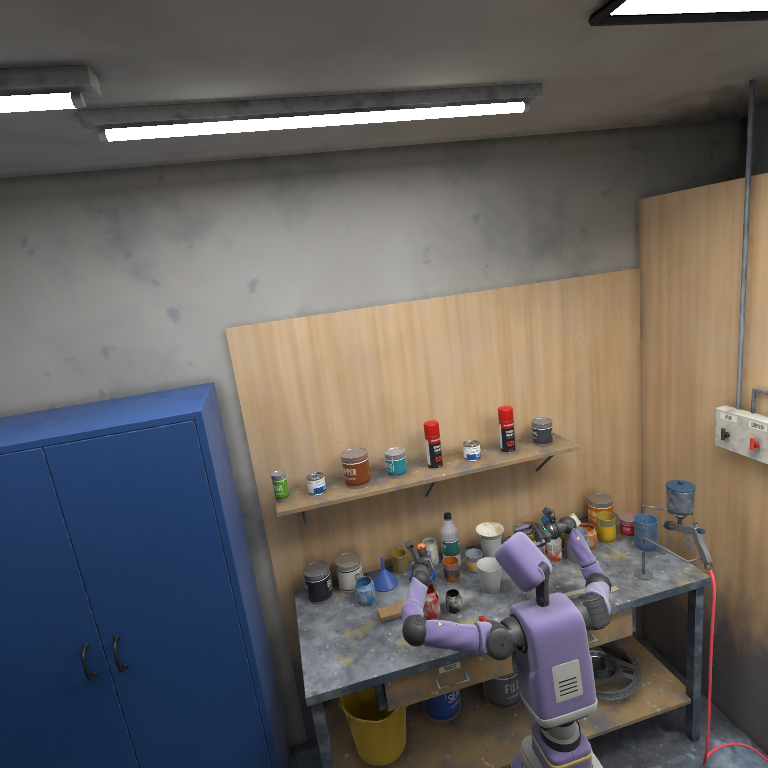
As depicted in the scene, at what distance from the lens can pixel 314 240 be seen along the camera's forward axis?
1957mm

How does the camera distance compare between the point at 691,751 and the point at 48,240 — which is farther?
the point at 691,751

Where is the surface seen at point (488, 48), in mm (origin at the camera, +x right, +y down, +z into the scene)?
(232, -746, 1118)

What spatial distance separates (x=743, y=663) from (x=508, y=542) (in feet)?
4.844

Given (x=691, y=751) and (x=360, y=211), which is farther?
(x=691, y=751)

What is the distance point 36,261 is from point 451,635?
1.845 meters

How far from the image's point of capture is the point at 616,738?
2.237 metres

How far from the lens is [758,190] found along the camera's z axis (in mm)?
1713

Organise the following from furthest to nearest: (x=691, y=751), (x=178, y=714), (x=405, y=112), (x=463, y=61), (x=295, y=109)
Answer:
(x=691, y=751) > (x=178, y=714) > (x=405, y=112) > (x=295, y=109) > (x=463, y=61)

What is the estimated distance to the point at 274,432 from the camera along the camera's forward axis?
2.061 metres

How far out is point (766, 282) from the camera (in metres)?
1.741

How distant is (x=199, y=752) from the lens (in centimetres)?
178.2

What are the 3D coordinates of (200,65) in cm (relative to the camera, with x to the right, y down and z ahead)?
(-37.1, -64.4, 101.7)

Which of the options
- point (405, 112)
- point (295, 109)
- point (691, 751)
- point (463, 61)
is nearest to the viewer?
point (463, 61)

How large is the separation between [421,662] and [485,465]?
77.7cm

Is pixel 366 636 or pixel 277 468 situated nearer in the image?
pixel 366 636

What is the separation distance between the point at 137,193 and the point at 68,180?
21.8cm

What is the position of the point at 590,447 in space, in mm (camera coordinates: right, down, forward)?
(1001, 308, 2440)

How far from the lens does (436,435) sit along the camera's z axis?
209.2 cm

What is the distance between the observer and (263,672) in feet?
6.230

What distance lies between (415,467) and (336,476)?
34.2 cm

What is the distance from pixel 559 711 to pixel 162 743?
133.9cm

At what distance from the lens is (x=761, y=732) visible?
209.5 centimetres
